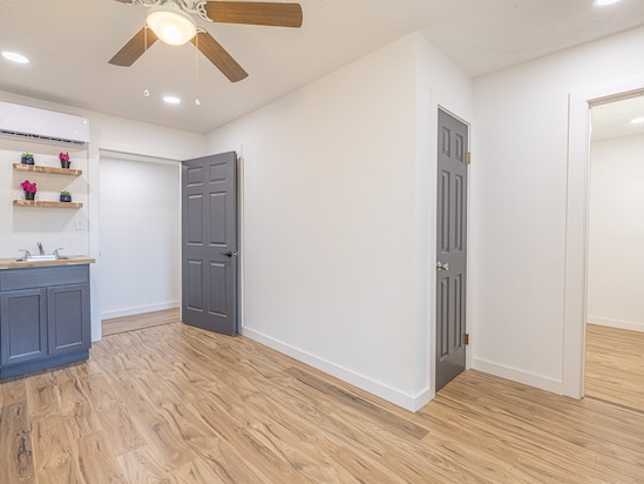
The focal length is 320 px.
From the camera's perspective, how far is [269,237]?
3.47 meters

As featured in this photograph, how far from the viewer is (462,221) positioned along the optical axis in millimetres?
2897

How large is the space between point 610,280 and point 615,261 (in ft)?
0.80

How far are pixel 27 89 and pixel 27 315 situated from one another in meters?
2.13

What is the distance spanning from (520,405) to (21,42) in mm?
4394

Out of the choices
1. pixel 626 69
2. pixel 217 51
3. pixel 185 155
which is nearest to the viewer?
pixel 217 51

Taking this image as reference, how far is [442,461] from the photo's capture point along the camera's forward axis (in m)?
1.80

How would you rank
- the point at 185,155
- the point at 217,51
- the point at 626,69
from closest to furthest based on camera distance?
the point at 217,51, the point at 626,69, the point at 185,155

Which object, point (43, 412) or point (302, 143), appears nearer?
point (43, 412)

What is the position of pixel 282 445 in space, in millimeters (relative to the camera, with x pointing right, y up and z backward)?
(-239, -1183, -1884)

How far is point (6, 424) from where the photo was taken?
1974mm

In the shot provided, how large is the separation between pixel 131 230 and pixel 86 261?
1.78 meters

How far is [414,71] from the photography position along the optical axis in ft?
7.31

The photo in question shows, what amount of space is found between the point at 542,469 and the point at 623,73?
2553 millimetres

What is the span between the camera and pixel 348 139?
2653 millimetres

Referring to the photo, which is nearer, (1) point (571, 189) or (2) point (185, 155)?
(1) point (571, 189)

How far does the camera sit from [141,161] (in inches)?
180

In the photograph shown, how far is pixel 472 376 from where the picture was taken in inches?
112

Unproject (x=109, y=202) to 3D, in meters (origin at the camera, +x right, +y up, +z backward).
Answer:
(-3.00, 0.56, -4.38)

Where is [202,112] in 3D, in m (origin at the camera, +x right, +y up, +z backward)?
(-1.39, 1.49, -3.62)

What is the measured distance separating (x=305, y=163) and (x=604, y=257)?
4118 mm

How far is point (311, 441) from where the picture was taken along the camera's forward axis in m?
1.93

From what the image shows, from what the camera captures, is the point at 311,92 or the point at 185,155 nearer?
the point at 311,92
